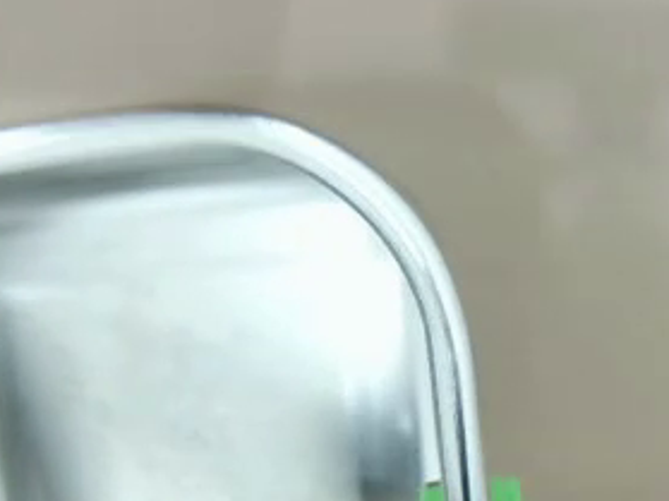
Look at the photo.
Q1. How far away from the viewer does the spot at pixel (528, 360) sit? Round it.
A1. 9 inches

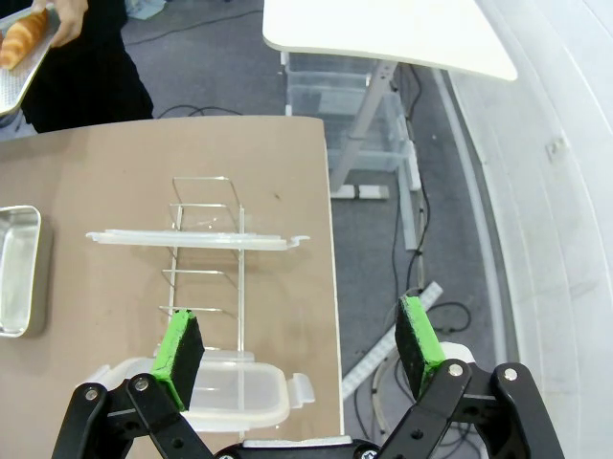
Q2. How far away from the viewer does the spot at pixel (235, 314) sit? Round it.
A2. 17 inches

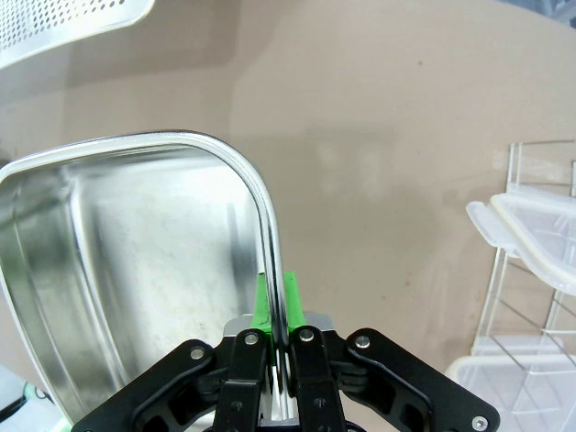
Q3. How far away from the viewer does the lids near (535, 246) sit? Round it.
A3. 6 inches

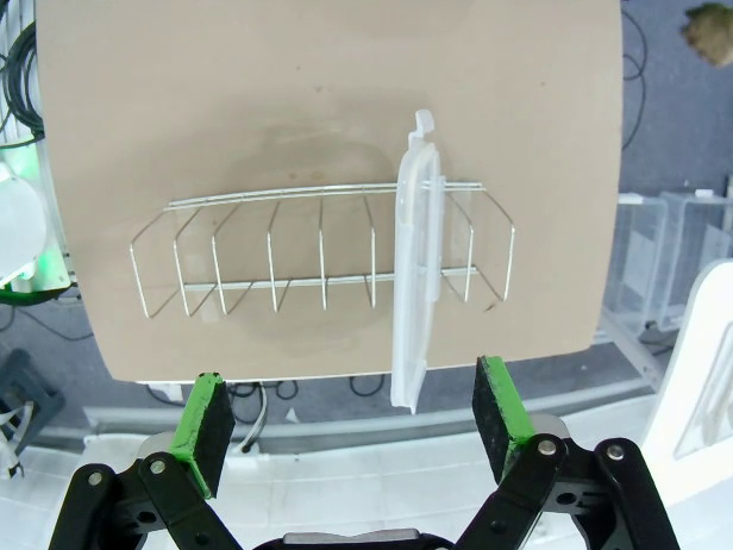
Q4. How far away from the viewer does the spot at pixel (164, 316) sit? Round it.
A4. 17 inches

